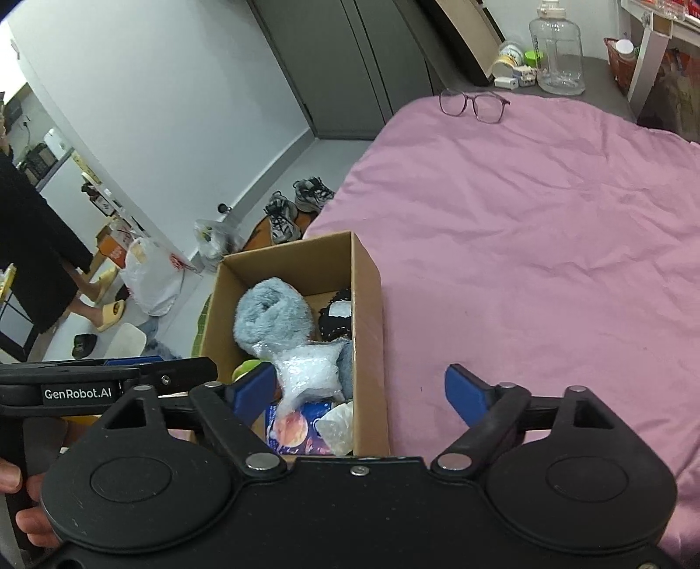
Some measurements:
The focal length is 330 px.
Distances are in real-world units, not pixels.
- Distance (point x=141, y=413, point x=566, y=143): 56.4 centimetres
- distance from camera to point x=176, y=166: 108.4 centimetres
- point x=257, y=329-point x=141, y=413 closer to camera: point x=141, y=413
